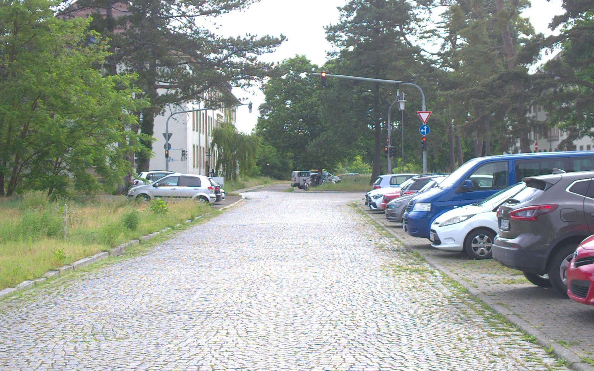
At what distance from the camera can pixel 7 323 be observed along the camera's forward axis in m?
11.2

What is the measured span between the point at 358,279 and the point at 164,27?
52300 mm

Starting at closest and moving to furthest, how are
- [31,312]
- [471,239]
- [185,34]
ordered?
[31,312] → [471,239] → [185,34]

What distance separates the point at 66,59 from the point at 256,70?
22.7 metres

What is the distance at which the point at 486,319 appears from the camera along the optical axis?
11.7 meters

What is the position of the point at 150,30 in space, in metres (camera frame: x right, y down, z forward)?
(-8.34, -8.71, 61.22)

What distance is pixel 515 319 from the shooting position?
11.6 metres

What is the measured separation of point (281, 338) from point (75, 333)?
2.09 metres

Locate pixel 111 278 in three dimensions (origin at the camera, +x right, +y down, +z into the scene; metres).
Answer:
(-2.81, 1.47, 16.23)

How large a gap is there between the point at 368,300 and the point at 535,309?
1966 mm

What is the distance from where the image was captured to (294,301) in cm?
1257

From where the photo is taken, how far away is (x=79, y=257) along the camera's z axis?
732 inches

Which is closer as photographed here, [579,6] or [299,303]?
[299,303]

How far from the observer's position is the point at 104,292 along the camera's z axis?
14.1 meters

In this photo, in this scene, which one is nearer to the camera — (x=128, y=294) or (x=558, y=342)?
(x=558, y=342)

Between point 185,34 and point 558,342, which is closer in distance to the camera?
point 558,342

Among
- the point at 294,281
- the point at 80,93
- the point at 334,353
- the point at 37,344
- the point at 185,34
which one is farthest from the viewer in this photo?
the point at 185,34

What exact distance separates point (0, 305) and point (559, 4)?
34.6 metres

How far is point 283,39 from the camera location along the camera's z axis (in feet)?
219

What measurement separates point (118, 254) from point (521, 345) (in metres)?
12.2

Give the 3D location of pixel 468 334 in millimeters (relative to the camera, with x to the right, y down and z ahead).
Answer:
(1717, 1507, 10511)

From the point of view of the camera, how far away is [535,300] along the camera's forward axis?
1334 centimetres

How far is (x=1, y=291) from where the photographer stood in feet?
44.8
